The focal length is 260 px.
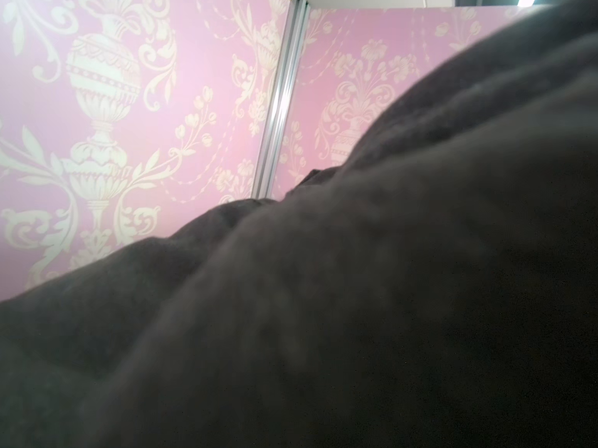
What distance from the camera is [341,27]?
21.07 inches

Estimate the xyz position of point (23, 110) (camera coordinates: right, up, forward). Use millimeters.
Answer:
(-301, 117, 303)

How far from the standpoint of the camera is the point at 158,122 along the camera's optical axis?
41.9 cm

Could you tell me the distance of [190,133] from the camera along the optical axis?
1.541 feet

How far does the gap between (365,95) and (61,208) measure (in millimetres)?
527

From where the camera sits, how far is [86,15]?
1.040 ft

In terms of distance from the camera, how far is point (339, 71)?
546 mm

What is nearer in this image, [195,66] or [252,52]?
[195,66]

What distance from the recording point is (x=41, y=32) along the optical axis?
0.965 ft

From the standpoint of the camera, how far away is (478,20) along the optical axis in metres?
0.417

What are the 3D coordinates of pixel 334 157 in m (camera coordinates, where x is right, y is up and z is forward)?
(0.080, 0.139, 0.568)

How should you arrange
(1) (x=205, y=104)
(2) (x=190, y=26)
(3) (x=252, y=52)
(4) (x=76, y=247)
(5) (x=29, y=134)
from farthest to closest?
(3) (x=252, y=52)
(1) (x=205, y=104)
(2) (x=190, y=26)
(4) (x=76, y=247)
(5) (x=29, y=134)

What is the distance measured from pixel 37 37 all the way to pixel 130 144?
13.5 centimetres

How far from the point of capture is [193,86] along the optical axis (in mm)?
446

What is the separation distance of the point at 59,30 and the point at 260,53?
0.323m

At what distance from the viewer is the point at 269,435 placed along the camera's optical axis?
0.050 metres

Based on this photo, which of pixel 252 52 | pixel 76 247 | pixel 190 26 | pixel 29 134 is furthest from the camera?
pixel 252 52

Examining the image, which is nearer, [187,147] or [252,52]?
[187,147]

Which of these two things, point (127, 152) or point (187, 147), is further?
point (187, 147)

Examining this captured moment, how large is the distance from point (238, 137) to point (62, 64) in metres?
0.285

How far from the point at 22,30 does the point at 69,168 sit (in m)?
0.138

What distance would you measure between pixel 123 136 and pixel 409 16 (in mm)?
531

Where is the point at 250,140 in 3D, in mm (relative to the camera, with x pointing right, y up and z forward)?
(-107, 176, 587)
